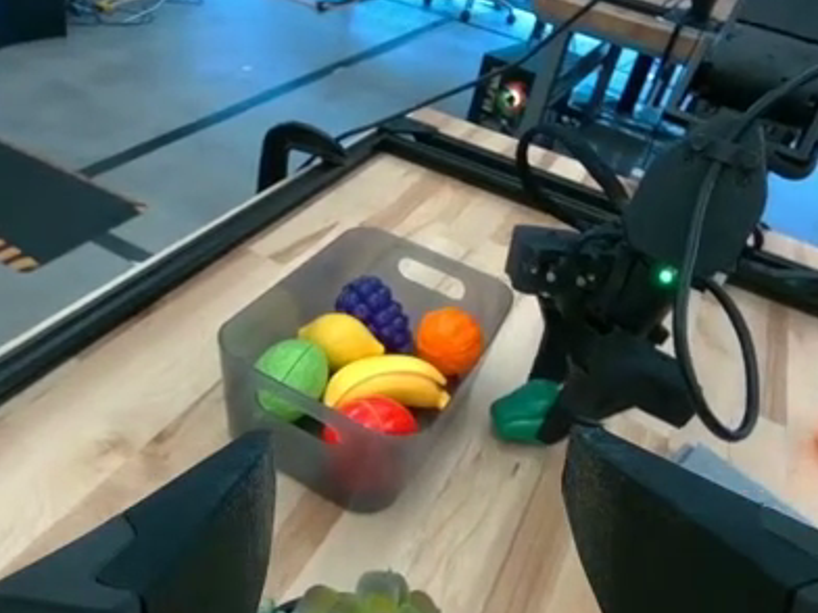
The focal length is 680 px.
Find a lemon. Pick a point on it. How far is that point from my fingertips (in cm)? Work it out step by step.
Where the fingertips would meet: at (416, 456), depth ~ 11.0 cm
Lemon: at (334, 330), depth ~ 49.1 cm
Ahead = object depth - fingertip depth = 49.1 - 11.0 = 38.1 cm
Right of the fingertips ~ -2.4 cm
Down from the fingertips ~ -2.5 cm
Straight-line distance = sqrt(ahead**2 + right**2 + down**2) = sqrt(38.1**2 + (-2.4)**2 + (-2.5)**2) = 38.3 cm
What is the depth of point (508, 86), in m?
2.695
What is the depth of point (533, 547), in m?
0.423
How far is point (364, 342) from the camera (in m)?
0.494
